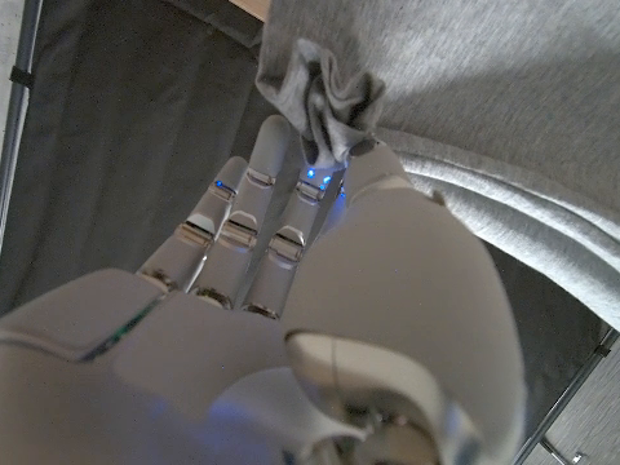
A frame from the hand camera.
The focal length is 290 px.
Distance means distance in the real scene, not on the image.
The distance from point (534, 381) to point (29, 140) is 142.1 cm.
Looking through the camera, point (4, 278) is about 56.5 cm away.
Between point (534, 381) and point (29, 140), the nearer to the camera turns out to be point (29, 140).
The range from the camera to point (5, 198) is 52.5 cm.
The straight-line distance between point (358, 137) and point (202, 31) is 55.0 cm.
Point (202, 31) has a depth from the camera of 51.5 cm.
Of point (7, 91) and point (358, 137), the more distant from the viewpoint is point (7, 91).
